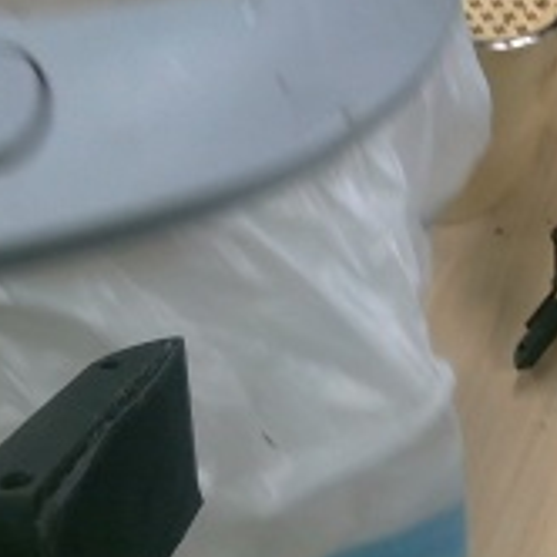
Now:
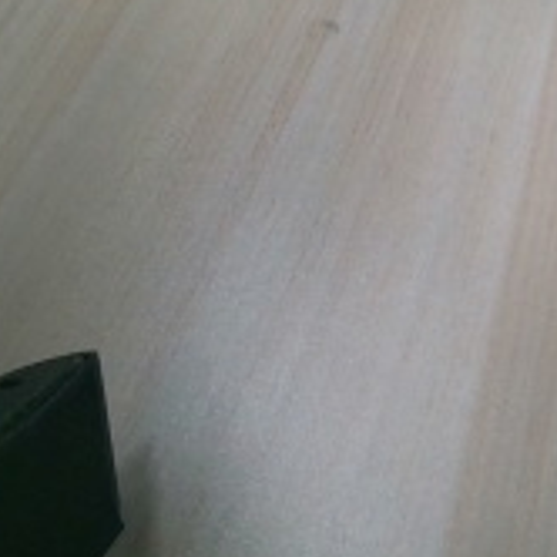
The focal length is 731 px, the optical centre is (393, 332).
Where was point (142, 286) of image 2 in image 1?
[470, 528]
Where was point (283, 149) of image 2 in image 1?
[520, 481]
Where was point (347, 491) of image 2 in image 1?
out of view
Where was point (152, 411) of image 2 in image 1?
out of view
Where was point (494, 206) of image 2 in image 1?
out of view
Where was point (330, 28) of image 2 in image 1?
[540, 427]
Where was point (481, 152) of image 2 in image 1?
out of view
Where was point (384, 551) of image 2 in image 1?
out of view
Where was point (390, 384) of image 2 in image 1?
out of view
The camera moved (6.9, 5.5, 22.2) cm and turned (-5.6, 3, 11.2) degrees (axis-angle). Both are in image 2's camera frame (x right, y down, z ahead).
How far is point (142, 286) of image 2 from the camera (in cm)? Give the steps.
Match in image 1: (470, 528)
Lens distortion: small
Corrected for the turn = (470, 528) rotated by (5.6, -3, -11.2) degrees = (459, 438)
Shift in x = 459 - 142 = 317 px
Pixels from centre = 459 - 393 = 66 px
Depth = (focal length × move right - pixels from centre × move ahead) / shift = (731 × 6.9 - 66 × 22.2) / 317 = (5043.9 - 1465.2) / 317 = 3578.7 / 317 = 11.3 cm
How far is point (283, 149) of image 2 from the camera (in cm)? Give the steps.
Match in image 1: (520, 481)
Lens distortion: small
Corrected for the turn = (520, 481) rotated by (5.6, -3, -11.2) degrees = (499, 384)
Shift in y = 384 - 149 = 235 px
Pixels from centre = 384 - 332 = 52 px
Depth = (focal length × move down - pixels from centre × move ahead) / shift = (731 × 5.5 - 52 × 22.2) / 235 = (4020.5 - 1154.4) / 235 = 2866.1 / 235 = 12.2 cm
